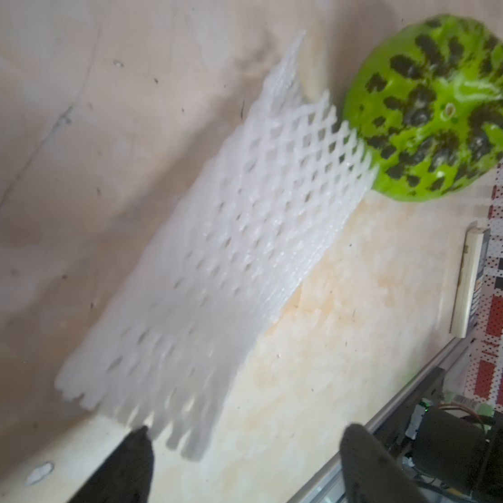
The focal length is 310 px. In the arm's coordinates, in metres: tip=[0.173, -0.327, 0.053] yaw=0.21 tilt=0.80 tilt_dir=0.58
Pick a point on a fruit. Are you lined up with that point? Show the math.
Fruit: pixel (434, 100)
Where the gripper would land if lowered vertically: (175, 384)
Offset right in the picture ≈ 0.093 m
Offset up in the picture ≈ 0.106 m
Picture right, in the arm's axes = (cos(yaw), sin(yaw)) = (cos(0.21), sin(0.21)) = (0.978, 0.208)
Picture up, in the arm's axes = (-sin(yaw), cos(yaw)) = (-0.208, 0.978)
Move = offset right · picture right + offset up · picture up = 0.093 · (0.978, 0.208) + 0.106 · (-0.208, 0.978) = (0.069, 0.123) m
Target = tip + move = (0.173, -0.327) + (0.069, 0.123) = (0.242, -0.204) m
Distance to move = √(0.069² + 0.123²) = 0.141 m
Lined up (within 0.02 m)? 0.141 ≥ 0.02, so no
